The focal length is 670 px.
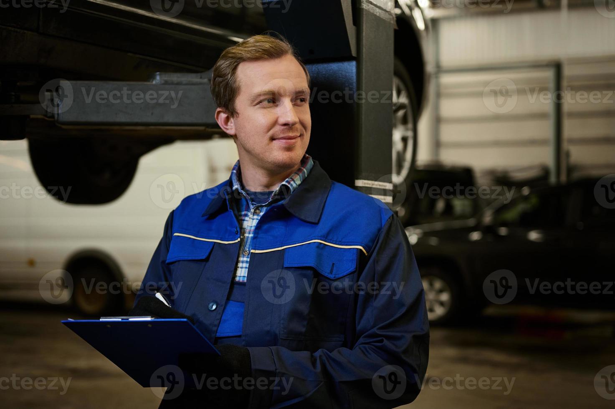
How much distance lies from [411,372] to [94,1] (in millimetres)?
1766

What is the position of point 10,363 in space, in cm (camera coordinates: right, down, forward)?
(-253, 136, 574)

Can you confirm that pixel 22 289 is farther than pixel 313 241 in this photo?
Yes

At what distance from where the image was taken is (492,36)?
16.2 metres

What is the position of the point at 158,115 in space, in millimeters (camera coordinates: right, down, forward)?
(-518, -310, 2340)

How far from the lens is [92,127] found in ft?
7.90

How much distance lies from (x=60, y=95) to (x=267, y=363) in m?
1.35

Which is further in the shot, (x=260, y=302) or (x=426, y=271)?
(x=426, y=271)

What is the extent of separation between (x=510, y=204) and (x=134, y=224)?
13.4ft

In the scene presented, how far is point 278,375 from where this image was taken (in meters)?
1.57

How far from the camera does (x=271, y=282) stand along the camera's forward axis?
1.71 metres

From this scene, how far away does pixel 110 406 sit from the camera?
4.61 m

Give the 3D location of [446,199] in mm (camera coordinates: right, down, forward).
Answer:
(1766, -61, 8531)

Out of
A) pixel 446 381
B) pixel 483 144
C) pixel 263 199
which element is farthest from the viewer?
pixel 483 144

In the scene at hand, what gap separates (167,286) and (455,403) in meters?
3.32

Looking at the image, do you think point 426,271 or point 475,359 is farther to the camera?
point 426,271

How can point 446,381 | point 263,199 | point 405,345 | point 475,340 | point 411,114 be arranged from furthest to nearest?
point 475,340, point 446,381, point 411,114, point 263,199, point 405,345

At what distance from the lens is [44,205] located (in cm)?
777

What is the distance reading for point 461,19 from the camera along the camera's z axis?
16.4 meters

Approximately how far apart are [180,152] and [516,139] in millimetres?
10202

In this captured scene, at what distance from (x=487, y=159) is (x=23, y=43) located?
1454cm

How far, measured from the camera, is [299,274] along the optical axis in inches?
67.1

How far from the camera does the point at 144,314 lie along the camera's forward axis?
1684mm
